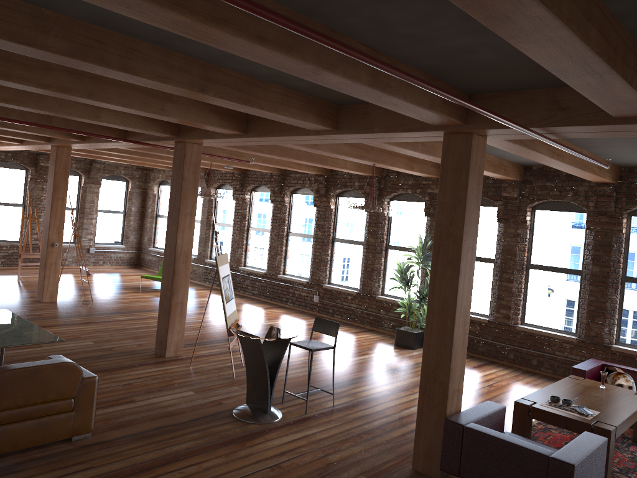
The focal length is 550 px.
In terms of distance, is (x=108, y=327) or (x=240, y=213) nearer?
(x=108, y=327)

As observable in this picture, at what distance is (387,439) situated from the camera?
18.6 feet

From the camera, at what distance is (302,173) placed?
12860 millimetres

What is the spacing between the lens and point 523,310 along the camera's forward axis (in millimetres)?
9391

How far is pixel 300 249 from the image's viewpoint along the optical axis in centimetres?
1304

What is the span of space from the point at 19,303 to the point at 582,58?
10774 millimetres

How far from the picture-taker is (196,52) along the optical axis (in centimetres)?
425

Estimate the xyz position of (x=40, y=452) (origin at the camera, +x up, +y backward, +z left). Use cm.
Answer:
(-203, -468, 237)

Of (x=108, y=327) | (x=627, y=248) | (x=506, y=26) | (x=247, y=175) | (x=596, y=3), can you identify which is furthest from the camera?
(x=247, y=175)

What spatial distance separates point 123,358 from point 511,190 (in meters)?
6.61

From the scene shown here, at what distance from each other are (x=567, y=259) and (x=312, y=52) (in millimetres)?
7229

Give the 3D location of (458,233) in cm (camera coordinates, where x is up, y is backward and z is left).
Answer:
(-17, -487, -124)

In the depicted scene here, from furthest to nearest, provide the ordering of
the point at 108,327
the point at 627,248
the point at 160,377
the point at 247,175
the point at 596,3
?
the point at 247,175 → the point at 108,327 → the point at 627,248 → the point at 160,377 → the point at 596,3

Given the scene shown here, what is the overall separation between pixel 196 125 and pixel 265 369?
2.84 metres

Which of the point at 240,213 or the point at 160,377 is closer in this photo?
the point at 160,377

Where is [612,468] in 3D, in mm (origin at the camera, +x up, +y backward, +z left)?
(-2513, -5424, -2893)

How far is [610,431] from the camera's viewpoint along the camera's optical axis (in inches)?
195

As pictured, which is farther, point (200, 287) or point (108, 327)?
point (200, 287)

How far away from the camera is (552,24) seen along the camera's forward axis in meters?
2.31

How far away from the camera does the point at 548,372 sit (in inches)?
350

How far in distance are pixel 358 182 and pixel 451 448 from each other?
7576 mm

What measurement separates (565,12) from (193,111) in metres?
4.56

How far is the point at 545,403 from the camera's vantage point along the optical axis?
5.59 meters
